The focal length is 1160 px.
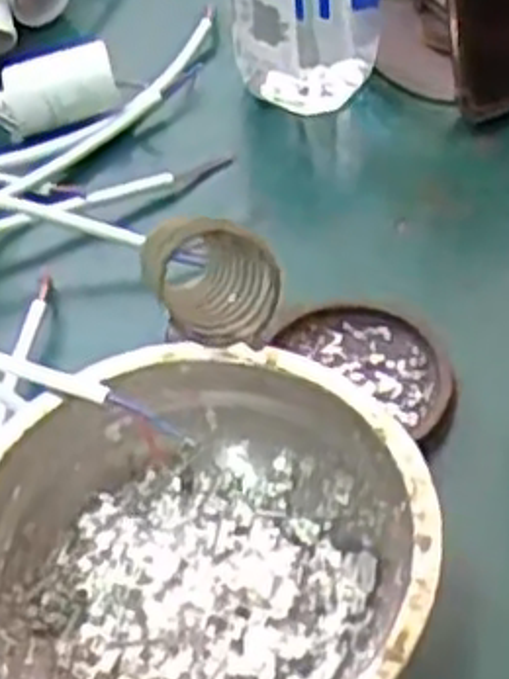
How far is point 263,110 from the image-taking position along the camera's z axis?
1.559 feet

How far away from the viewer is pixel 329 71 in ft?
1.558

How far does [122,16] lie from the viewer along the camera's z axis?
1.771 ft

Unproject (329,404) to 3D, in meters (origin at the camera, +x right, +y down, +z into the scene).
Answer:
(0.022, 0.019, 0.341)

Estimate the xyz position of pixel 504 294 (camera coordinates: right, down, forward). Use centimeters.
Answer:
(8.8, -1.6, 40.4)

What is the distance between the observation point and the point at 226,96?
482 mm

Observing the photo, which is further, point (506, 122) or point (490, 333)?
point (506, 122)

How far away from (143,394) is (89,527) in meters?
0.042

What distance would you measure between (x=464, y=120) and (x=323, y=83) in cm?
6.3

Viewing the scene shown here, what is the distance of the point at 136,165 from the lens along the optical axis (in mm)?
483

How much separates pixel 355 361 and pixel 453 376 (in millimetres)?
33

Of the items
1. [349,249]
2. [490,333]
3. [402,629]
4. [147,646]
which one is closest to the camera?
[402,629]

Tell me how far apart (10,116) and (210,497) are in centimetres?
19.1

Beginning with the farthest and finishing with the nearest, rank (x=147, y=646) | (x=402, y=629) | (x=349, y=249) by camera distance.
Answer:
(x=349, y=249), (x=147, y=646), (x=402, y=629)

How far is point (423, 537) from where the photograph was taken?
11.96 inches

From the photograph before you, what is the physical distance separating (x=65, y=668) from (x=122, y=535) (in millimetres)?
40

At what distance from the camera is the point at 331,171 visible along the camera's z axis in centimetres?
45.1

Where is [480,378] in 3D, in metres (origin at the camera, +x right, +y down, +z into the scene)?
(0.074, 0.013, 0.376)

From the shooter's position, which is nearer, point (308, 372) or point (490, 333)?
point (308, 372)

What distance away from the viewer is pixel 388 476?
324 millimetres

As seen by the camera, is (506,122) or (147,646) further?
(506,122)

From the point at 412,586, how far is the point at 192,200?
0.659 ft

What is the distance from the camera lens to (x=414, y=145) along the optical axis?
0.454m
